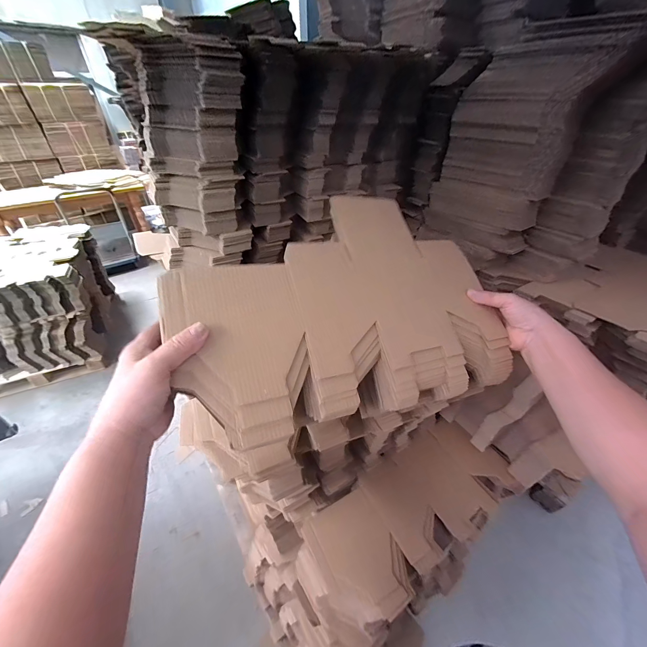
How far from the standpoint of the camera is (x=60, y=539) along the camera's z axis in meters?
0.183

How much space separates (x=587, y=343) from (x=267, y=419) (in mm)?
528

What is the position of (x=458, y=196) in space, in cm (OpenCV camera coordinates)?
(25.7, -24.2, 55.5)

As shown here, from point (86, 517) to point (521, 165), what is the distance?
2.253ft

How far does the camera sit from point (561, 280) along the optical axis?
1.760 feet

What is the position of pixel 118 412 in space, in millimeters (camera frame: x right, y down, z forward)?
(-156, 68, 222)

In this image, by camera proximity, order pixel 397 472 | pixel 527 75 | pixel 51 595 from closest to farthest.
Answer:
1. pixel 51 595
2. pixel 527 75
3. pixel 397 472

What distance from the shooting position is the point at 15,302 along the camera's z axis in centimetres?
161.8

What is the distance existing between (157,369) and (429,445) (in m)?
0.599

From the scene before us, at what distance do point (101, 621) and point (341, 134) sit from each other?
623 millimetres

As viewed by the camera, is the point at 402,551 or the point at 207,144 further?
the point at 402,551

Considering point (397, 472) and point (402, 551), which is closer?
point (402, 551)

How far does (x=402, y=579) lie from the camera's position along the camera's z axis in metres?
0.461

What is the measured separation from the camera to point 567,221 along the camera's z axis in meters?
0.514

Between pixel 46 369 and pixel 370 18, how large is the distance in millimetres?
2384

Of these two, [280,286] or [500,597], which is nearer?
[280,286]

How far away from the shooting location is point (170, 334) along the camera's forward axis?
26.3 cm

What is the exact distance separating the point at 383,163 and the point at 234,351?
0.494 metres

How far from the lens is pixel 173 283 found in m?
0.288

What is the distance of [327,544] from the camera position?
1.624 feet

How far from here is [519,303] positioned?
0.398 metres

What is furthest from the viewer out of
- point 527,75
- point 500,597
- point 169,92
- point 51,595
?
point 500,597

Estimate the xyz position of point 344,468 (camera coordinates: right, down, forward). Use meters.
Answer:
(0.040, 0.280, 0.560)
